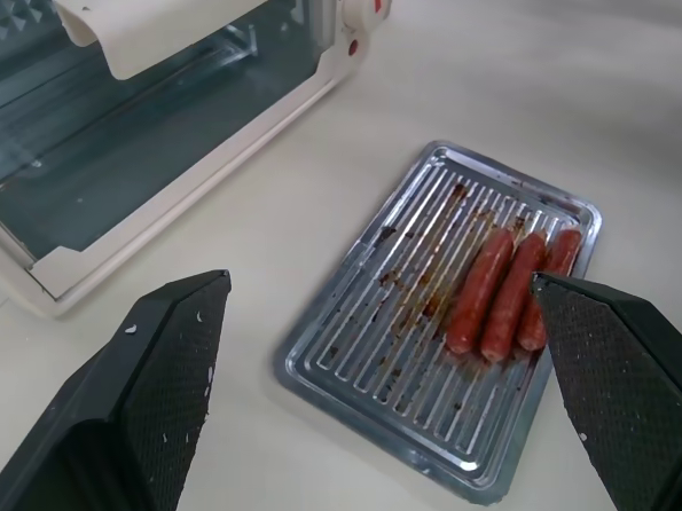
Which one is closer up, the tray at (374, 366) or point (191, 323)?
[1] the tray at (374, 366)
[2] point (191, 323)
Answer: [2]
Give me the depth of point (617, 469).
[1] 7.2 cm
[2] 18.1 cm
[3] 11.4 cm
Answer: [1]
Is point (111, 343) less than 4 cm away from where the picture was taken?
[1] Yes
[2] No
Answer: [2]
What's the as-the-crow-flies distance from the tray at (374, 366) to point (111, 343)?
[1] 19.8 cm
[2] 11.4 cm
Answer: [1]
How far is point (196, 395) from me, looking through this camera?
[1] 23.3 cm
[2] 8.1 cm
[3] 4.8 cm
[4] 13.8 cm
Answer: [2]
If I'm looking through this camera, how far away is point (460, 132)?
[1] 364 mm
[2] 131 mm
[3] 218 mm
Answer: [1]
